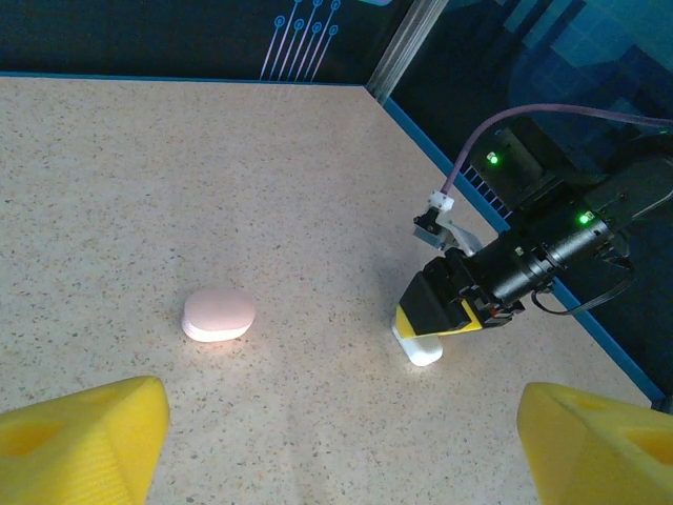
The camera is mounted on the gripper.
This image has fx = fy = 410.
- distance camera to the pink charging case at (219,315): 33.3 cm.
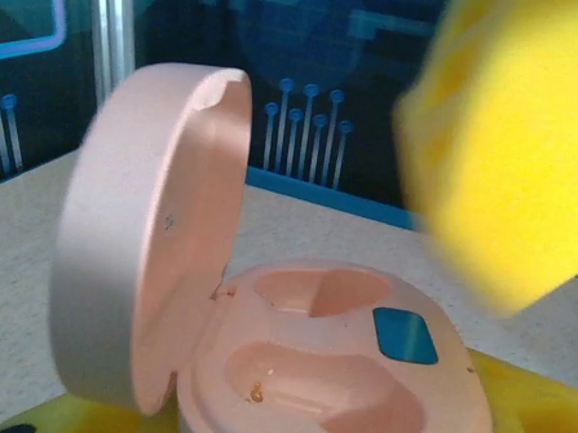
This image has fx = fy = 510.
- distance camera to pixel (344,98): 66.1 cm.
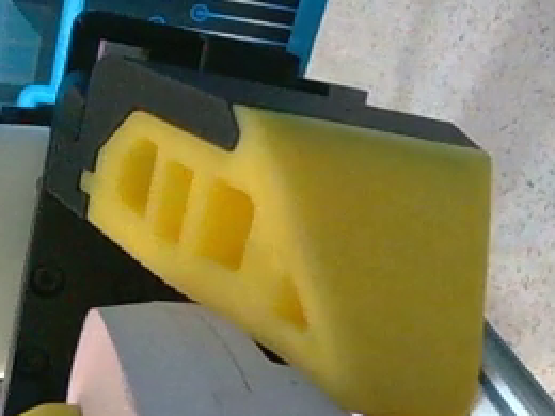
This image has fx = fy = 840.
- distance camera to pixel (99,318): 8.9 cm.
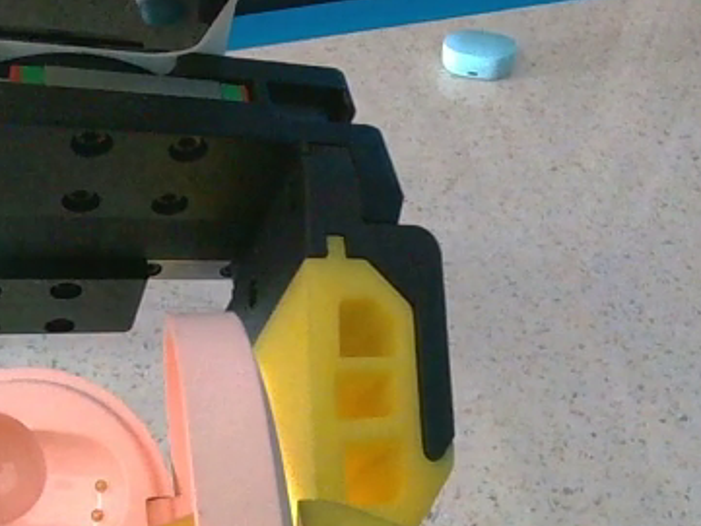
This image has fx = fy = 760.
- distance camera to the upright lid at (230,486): 6.8 cm.
